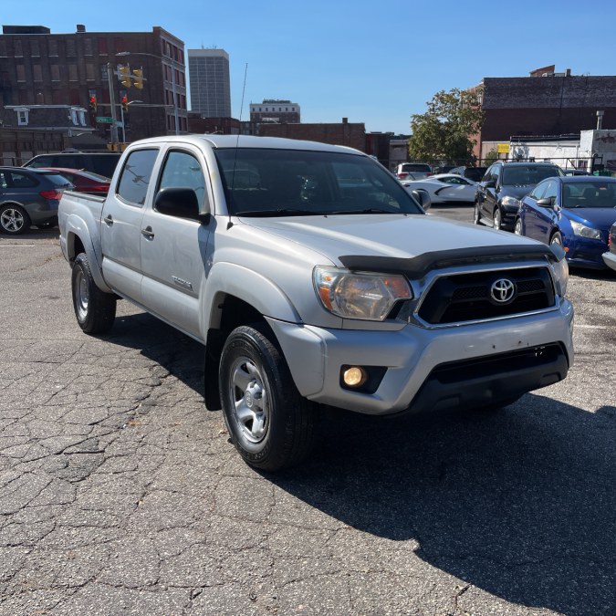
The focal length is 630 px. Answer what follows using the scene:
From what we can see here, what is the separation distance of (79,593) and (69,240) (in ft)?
15.6

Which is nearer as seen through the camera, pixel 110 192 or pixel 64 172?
pixel 110 192

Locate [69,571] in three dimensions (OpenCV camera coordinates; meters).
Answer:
(-1.04, 1.16, 2.75)

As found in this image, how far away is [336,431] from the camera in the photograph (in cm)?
424

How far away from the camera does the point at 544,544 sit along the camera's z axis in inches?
116

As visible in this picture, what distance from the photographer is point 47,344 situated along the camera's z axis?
6.18 meters

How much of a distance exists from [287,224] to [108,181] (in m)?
14.2

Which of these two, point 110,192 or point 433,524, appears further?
point 110,192

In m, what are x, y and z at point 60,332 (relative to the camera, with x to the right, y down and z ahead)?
(-2.62, 0.26, 6.63)

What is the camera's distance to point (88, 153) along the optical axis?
65.7 feet

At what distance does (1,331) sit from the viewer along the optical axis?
6703 mm

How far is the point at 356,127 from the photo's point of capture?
7150 cm

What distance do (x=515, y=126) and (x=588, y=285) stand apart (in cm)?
6075

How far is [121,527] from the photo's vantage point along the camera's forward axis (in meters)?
3.09

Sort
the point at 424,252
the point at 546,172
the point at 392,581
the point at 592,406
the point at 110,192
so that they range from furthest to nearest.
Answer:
1. the point at 546,172
2. the point at 110,192
3. the point at 592,406
4. the point at 424,252
5. the point at 392,581

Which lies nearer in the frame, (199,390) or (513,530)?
(513,530)

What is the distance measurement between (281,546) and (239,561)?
0.72 ft

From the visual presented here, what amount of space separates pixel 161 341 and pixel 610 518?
441 cm

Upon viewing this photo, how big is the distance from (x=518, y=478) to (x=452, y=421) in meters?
0.87

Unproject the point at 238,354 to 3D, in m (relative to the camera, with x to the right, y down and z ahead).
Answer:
(-0.40, 0.27, 3.60)

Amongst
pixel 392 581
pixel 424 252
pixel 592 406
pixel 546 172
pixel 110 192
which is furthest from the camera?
pixel 546 172

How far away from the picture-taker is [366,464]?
12.3 ft

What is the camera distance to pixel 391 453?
391cm
